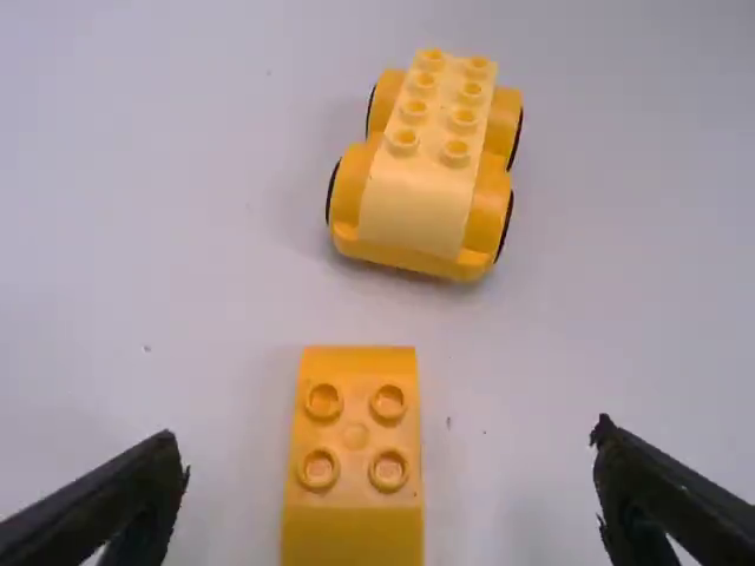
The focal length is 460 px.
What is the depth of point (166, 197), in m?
0.184
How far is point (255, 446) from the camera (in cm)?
13.2
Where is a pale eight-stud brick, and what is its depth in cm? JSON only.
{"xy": [427, 178], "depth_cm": 14.0}
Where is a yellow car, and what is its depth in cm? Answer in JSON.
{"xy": [414, 211], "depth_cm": 13.9}
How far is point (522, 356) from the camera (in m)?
0.152
